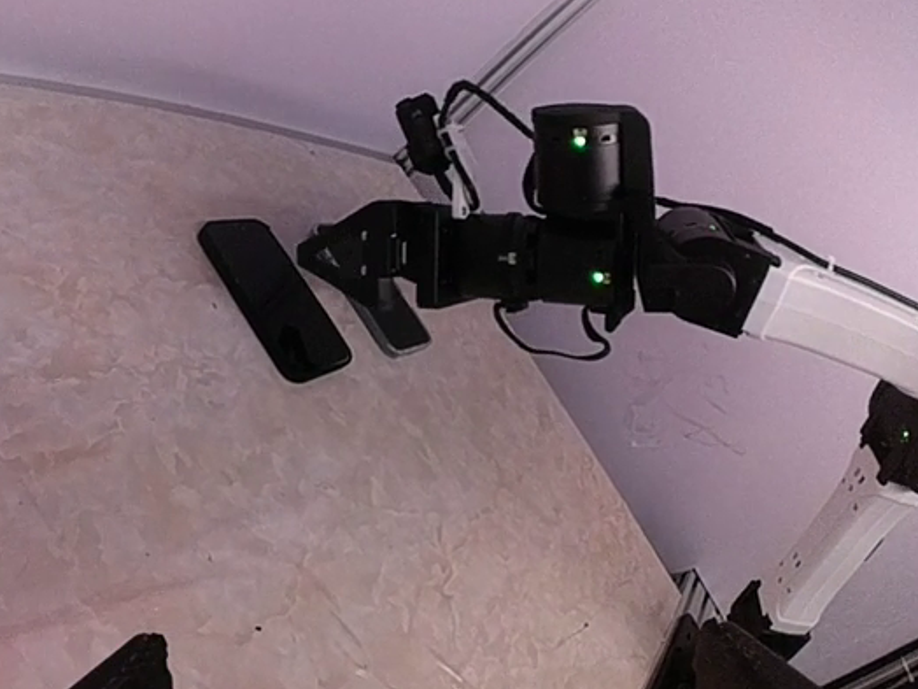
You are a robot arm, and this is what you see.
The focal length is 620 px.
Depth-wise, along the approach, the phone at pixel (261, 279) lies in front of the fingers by 38.7 centimetres.
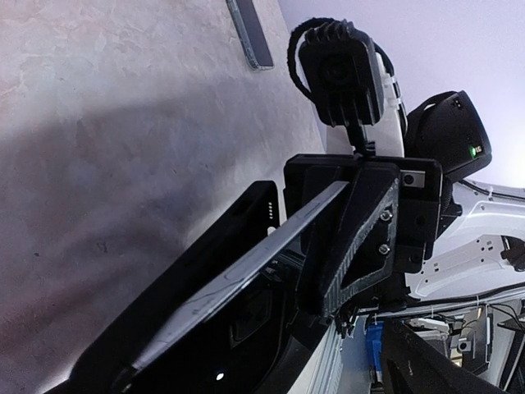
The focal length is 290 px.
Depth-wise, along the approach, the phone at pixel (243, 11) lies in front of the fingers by 31.6 centimetres.
